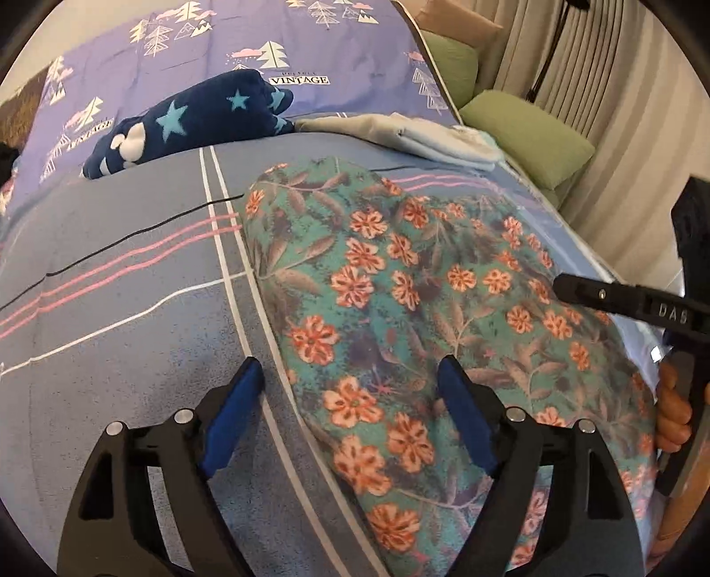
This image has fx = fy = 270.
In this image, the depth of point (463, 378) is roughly 8.8 centimetres.
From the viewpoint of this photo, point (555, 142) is 64.4 centimetres away.
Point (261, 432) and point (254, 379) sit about 2.1 centimetres from each other.
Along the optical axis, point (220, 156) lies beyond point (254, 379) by 12.6 centimetres.
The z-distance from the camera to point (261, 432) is 8.8 centimetres.
